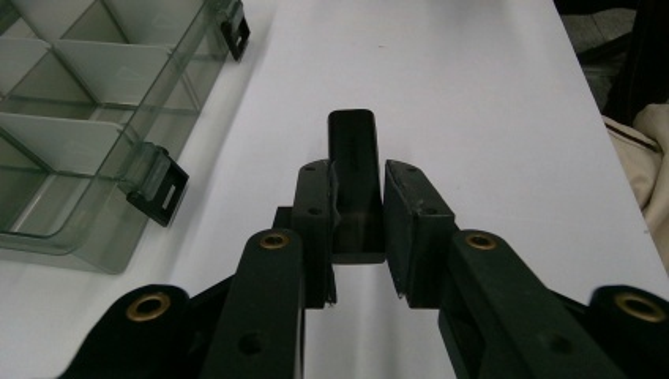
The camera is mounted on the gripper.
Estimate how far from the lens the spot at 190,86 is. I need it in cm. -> about 17.9cm
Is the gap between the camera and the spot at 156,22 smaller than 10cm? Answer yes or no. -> no
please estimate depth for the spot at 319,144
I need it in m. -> about 0.181m
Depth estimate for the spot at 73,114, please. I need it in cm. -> about 18.3cm
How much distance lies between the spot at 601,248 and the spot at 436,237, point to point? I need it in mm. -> about 116mm
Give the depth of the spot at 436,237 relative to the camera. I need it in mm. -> about 76mm
